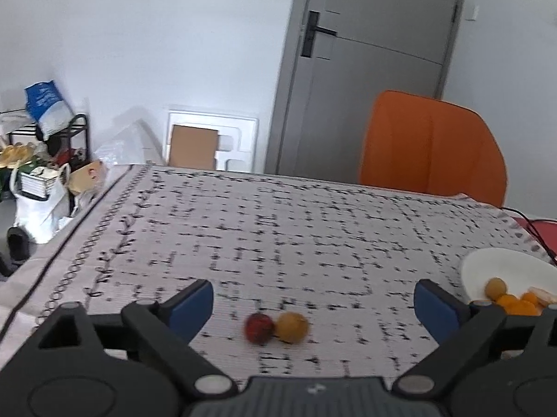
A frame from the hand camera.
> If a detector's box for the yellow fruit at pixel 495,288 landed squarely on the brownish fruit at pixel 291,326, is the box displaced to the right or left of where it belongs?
left
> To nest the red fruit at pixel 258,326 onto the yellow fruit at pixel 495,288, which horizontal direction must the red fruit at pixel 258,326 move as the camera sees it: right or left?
right
